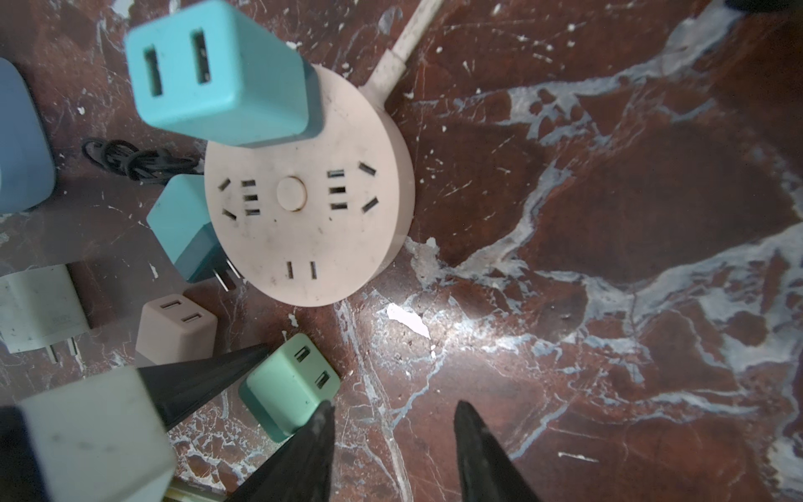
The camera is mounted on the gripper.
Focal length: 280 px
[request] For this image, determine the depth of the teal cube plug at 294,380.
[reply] About 154mm.
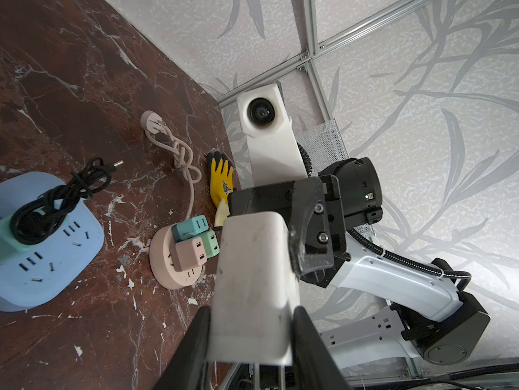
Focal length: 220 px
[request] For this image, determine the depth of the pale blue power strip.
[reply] About 174mm.
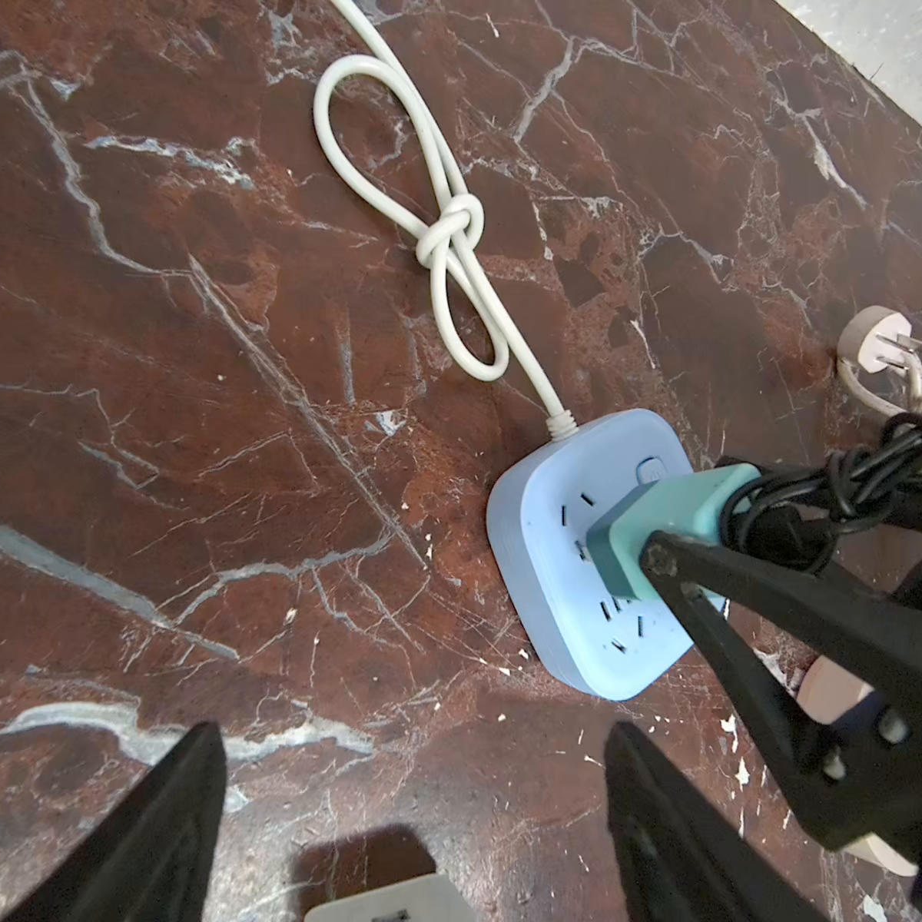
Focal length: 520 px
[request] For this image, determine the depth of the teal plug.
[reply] About 160mm.
